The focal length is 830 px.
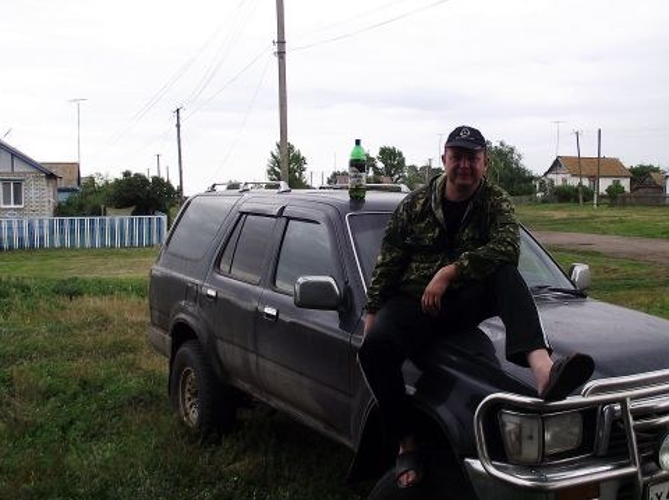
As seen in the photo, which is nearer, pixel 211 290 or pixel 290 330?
pixel 290 330

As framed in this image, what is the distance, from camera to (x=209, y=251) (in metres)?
6.01

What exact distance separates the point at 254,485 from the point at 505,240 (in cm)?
230

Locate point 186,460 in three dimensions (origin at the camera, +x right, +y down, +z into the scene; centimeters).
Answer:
(-92, 131, 524)

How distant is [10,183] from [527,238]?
41.7 meters

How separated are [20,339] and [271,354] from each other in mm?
5660

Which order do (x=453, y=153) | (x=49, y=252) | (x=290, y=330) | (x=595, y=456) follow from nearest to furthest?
(x=595, y=456)
(x=453, y=153)
(x=290, y=330)
(x=49, y=252)

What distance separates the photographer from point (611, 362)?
3372 millimetres

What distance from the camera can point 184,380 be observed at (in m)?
6.13

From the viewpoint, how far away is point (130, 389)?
7178 mm

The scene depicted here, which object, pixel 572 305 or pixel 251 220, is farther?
pixel 251 220

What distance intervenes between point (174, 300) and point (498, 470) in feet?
12.3

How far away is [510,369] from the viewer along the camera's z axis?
3.37 m

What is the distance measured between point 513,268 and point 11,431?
4.12 m

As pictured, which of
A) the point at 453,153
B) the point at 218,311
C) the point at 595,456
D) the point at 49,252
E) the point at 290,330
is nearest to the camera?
the point at 595,456

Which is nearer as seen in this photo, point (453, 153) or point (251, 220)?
point (453, 153)

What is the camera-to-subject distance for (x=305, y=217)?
503cm

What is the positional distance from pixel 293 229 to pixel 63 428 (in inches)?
99.5

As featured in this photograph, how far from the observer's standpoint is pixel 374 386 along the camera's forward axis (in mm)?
3592

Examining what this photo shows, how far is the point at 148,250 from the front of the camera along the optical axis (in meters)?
31.7

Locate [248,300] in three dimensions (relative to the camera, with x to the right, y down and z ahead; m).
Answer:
(-0.53, 0.31, 5.24)

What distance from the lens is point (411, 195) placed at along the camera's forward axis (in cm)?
398

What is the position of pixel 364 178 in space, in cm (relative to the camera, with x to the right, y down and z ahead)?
(19, -44, 518)
